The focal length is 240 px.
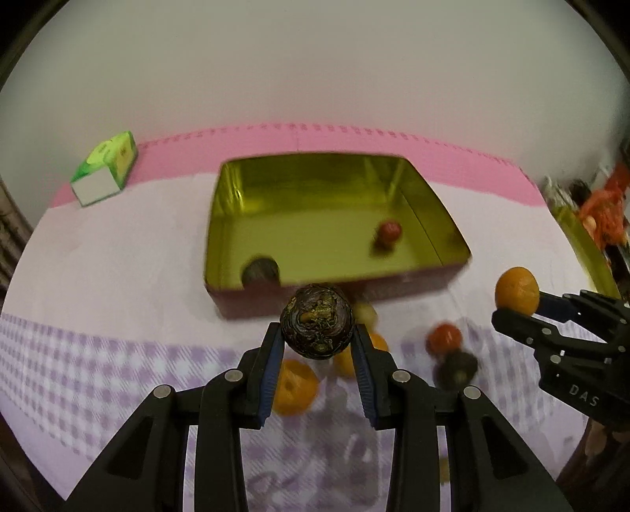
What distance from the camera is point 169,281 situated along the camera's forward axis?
8.10 inches

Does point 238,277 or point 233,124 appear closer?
point 238,277

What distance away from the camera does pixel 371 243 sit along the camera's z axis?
253 mm

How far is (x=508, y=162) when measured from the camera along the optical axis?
0.469 meters

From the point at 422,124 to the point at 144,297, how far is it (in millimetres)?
557

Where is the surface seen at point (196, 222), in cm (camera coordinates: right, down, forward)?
(-14.0, -5.2, 25.2)

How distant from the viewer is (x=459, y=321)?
20.5cm

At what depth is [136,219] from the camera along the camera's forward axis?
25.1 centimetres

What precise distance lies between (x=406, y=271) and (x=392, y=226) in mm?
71

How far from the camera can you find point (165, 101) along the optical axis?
0.320m

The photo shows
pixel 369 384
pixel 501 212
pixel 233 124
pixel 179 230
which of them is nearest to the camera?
pixel 369 384

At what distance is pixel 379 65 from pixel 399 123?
13.1 centimetres

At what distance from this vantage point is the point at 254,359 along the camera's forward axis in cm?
9.0

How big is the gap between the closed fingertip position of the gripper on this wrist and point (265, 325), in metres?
0.075

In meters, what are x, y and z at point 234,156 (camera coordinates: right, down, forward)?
(-0.134, -0.176, 0.341)

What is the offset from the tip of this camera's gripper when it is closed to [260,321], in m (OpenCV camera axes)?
(-0.047, 0.009, 0.062)

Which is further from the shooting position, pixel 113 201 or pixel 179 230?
pixel 113 201

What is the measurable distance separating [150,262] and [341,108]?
0.412 m

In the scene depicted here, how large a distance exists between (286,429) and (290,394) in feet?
0.123

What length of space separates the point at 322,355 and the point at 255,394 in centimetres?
4.1

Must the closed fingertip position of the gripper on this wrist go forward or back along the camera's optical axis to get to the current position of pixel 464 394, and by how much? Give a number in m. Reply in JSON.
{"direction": "back", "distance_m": 0.067}

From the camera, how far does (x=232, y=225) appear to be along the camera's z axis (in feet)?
0.828

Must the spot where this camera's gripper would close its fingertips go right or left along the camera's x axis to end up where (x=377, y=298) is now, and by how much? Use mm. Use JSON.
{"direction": "right", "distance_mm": 51}

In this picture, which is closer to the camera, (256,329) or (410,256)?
(256,329)

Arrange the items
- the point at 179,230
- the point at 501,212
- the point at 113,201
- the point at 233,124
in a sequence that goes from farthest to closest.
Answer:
the point at 233,124 > the point at 501,212 > the point at 113,201 > the point at 179,230

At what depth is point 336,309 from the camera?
10.8 centimetres

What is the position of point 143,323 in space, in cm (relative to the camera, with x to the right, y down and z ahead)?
(-16.0, 5.1, 17.7)
